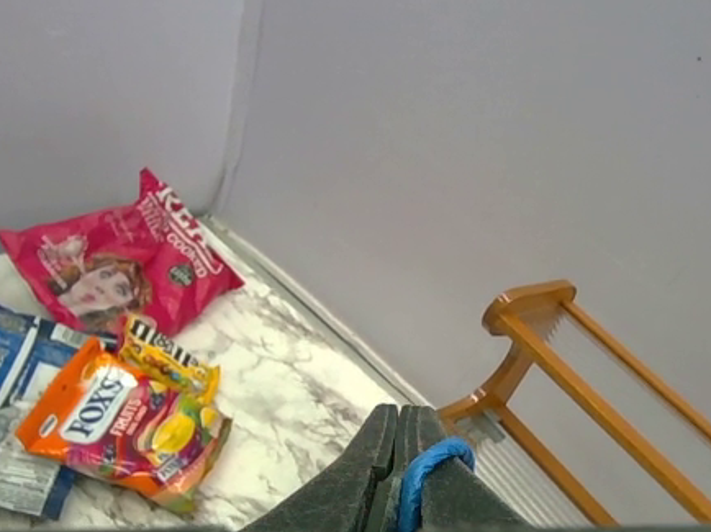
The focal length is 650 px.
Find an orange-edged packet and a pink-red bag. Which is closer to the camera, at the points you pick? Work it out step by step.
Orange-edged packet: at (117, 424), depth ~ 58.7 cm
Pink-red bag: at (97, 267), depth ~ 70.1 cm
Compare the depths: 58.7 < 70.1
Answer: orange-edged packet
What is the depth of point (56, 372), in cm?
59.2
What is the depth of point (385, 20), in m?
0.72
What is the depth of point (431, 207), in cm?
75.7
